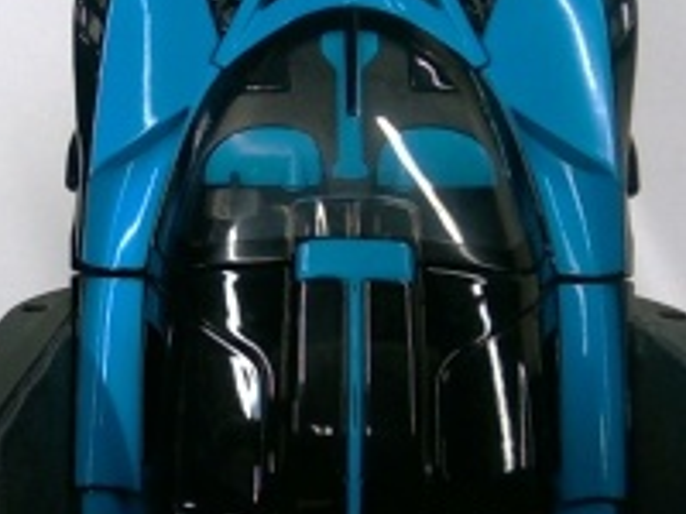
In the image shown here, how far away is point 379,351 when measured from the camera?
0.08 meters

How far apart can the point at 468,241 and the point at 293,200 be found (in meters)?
0.02

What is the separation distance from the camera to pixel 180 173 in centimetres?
8.2

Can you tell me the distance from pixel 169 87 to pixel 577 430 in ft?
0.19

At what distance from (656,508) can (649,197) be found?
11.2 centimetres

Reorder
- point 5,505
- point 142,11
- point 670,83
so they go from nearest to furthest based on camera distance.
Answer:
point 5,505, point 142,11, point 670,83

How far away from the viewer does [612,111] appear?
8.6 cm

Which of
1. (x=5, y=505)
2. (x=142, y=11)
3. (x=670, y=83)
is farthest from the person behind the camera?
(x=670, y=83)

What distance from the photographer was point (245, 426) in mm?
78

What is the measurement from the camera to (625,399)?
3.34 inches

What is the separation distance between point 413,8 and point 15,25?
12.2cm

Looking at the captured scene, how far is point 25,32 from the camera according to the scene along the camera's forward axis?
0.553 ft

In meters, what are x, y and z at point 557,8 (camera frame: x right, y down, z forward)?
(0.024, -0.028, 0.087)

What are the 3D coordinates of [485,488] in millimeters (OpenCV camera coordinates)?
(15, 24, 79)

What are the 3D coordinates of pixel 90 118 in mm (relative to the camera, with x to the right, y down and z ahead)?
(-30, -16, 85)

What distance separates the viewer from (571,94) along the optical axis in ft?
0.28

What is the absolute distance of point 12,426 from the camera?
0.06 m

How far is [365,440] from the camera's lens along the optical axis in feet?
0.25

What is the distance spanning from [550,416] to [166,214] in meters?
0.05

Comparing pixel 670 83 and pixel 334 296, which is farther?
pixel 670 83

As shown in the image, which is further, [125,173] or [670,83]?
[670,83]

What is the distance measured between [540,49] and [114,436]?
0.208 feet

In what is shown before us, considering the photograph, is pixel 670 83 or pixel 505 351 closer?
pixel 505 351
